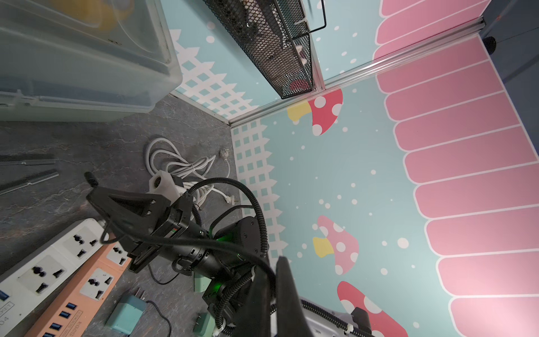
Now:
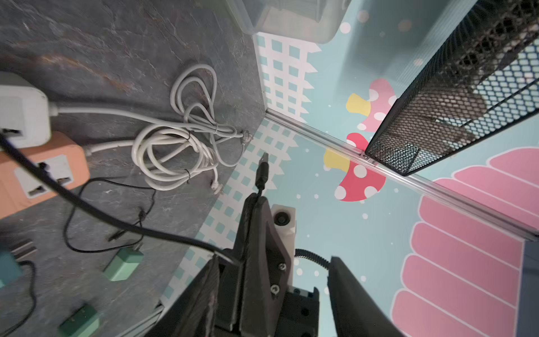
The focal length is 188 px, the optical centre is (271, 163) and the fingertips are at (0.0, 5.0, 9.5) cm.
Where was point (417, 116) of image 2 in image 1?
[266, 61]
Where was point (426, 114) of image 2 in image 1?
[267, 57]
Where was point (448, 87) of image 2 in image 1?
[251, 42]
